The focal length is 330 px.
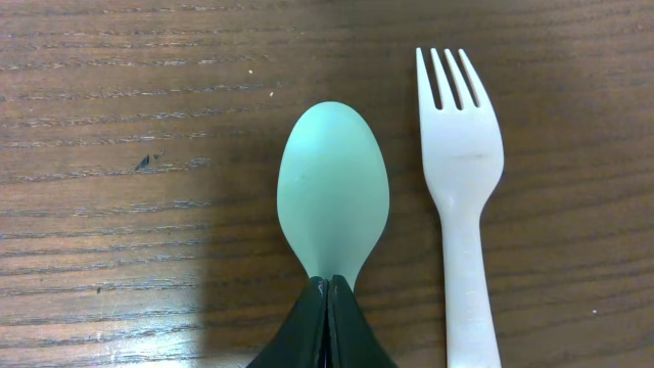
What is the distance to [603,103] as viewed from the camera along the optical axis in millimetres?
119

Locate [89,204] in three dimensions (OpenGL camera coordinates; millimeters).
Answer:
(-69, -7, -96)

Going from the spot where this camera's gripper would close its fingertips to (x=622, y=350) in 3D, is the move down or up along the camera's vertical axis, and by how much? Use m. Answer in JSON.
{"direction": "down", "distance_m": 0.024}

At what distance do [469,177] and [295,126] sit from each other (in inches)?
2.24

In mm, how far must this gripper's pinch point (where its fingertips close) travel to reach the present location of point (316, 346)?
29

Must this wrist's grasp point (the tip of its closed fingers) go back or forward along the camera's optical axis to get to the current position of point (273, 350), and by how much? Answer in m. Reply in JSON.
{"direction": "back", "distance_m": 0.034}

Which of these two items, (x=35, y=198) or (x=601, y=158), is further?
(x=601, y=158)

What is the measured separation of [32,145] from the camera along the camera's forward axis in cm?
9.5

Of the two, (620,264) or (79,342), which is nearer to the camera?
(79,342)

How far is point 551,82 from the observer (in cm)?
11.7

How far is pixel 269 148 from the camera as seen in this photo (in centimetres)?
10.4

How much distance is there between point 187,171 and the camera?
0.10 m

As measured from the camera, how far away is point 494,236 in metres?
0.11

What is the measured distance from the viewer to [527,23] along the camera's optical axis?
0.384 ft

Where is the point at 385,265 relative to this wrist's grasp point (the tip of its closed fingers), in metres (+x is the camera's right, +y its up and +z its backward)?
(0.020, 0.008, -0.012)

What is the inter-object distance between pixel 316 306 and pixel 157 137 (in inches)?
2.68

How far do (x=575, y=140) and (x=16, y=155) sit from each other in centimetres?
18.0

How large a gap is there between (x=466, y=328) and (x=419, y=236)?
3.3 cm

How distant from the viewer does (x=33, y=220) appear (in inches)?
3.72

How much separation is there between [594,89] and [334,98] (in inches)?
3.77

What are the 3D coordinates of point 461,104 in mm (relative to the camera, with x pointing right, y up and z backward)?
(44, 25, -107)

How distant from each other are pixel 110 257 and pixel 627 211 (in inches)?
6.85

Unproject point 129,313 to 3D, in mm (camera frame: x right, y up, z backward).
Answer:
(-57, -38, -97)

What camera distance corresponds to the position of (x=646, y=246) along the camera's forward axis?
11.9cm
